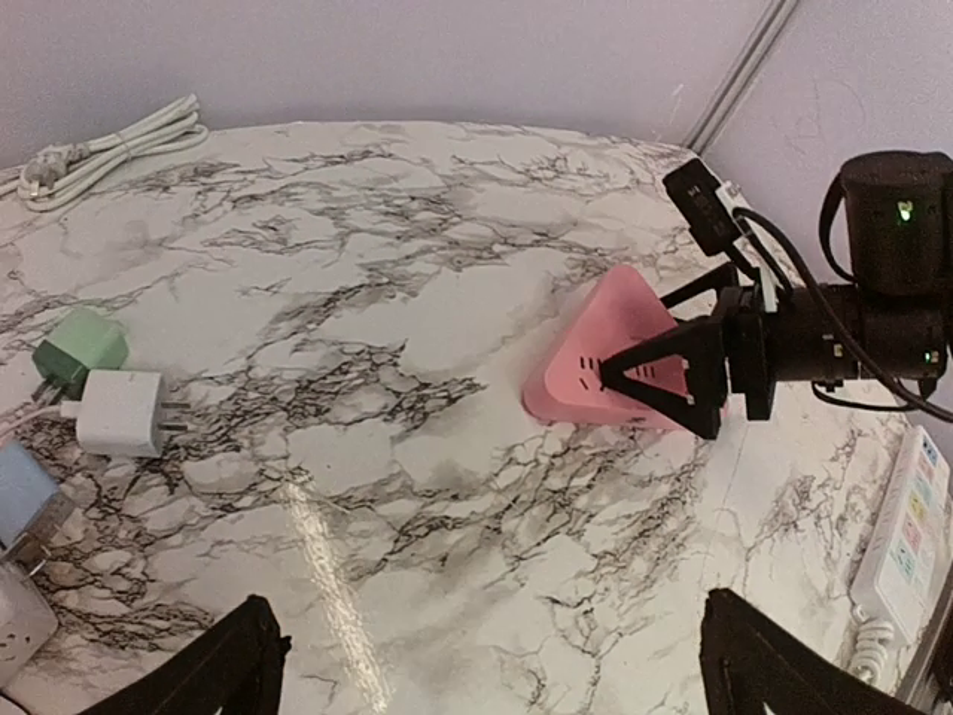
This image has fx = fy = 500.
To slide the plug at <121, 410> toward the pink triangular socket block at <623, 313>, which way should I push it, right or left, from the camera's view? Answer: Right.
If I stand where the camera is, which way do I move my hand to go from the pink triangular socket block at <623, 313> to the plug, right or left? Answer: Left.
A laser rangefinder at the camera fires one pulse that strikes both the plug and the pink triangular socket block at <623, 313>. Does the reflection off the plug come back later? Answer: No.
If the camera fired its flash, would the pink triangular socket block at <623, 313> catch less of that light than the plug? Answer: Yes.
